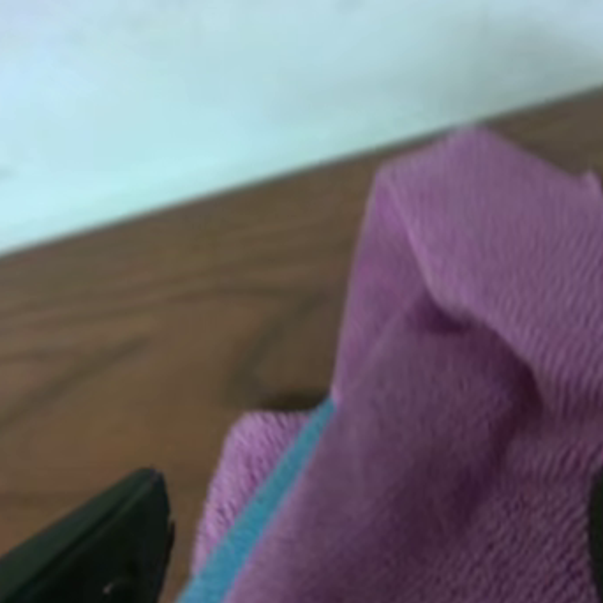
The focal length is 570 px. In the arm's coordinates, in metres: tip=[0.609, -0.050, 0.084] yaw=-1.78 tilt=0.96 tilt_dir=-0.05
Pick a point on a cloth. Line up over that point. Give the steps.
Cloth: at (554, 353)
Spot straight below the gripper: (403, 540)
Error right in the picture ≈ 0.036 m
Error up in the picture ≈ 0.035 m
Picture right, in the arm's axes = (cos(yaw), sin(yaw)) = (cos(-1.78), sin(-1.78)) = (-0.208, -0.978)
Picture up, in the arm's axes = (-sin(yaw), cos(yaw)) = (0.978, -0.208)
Move = error right × picture right + error up × picture up = 0.036 × (-0.208, -0.978) + 0.035 × (0.978, -0.208) = (0.027, -0.042) m
New position = tip + move = (0.609, -0.050) + (0.027, -0.042) = (0.636, -0.092) m
Length of the move = √(0.027² + (-0.042)²) = 0.050 m
Lined up before moving (within 0.02 m)? 0.050 ≥ 0.02, so no
